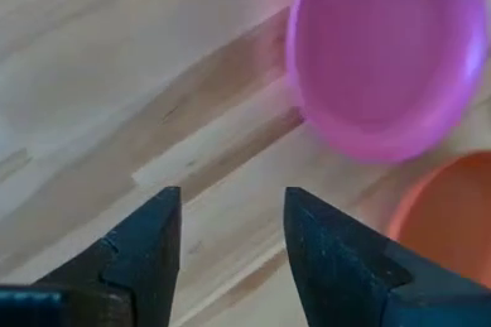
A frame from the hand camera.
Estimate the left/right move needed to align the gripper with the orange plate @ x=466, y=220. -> Right: 26 cm
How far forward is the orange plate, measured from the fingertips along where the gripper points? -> Roughly 27 cm
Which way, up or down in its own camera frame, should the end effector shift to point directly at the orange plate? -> Down
